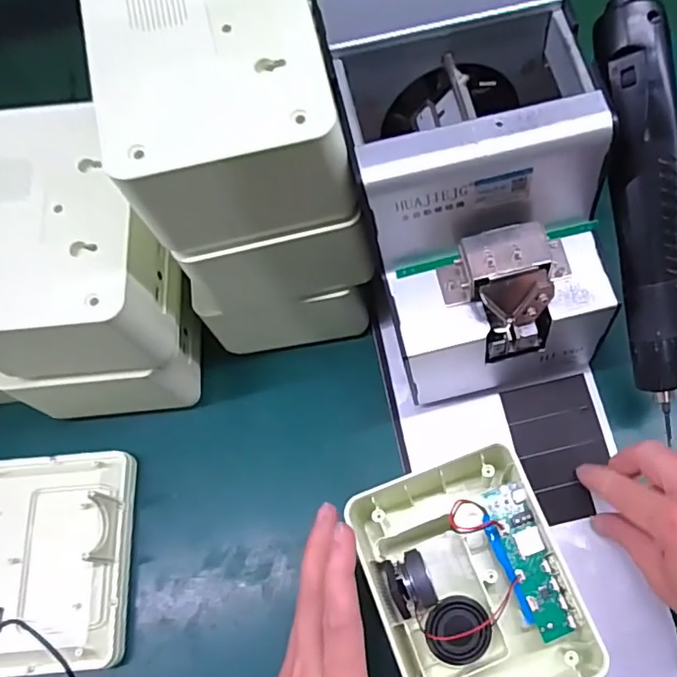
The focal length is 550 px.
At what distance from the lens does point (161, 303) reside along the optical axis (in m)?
0.36

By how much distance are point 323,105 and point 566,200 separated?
14.1cm

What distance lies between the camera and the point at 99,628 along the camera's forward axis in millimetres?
341

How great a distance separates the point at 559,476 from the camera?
325 mm

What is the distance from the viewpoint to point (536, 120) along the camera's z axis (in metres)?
0.28

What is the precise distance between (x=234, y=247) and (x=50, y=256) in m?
0.10

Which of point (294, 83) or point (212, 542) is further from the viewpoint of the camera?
point (212, 542)

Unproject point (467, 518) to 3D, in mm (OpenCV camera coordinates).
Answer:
(81, 115, 330)

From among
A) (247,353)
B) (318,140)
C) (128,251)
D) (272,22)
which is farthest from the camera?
(247,353)

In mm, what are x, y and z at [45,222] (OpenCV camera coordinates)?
(-148, -53, 352)

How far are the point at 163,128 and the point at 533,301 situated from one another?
0.19 meters

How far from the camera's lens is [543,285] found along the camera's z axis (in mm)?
296

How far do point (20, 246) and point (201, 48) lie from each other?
0.463 ft

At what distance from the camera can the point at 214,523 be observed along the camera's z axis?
369 mm

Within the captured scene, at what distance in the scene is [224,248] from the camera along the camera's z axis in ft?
1.05

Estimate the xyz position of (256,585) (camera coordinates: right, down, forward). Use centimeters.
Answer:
(-5.2, 15.8, 34.5)

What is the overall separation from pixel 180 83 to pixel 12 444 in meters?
0.27

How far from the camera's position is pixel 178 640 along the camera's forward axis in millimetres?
339

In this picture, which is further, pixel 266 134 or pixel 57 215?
pixel 57 215

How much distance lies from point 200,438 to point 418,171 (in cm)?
23.1

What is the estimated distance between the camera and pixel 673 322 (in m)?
0.30

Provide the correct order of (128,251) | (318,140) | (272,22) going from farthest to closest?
1. (128,251)
2. (272,22)
3. (318,140)

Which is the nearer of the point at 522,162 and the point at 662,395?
the point at 522,162
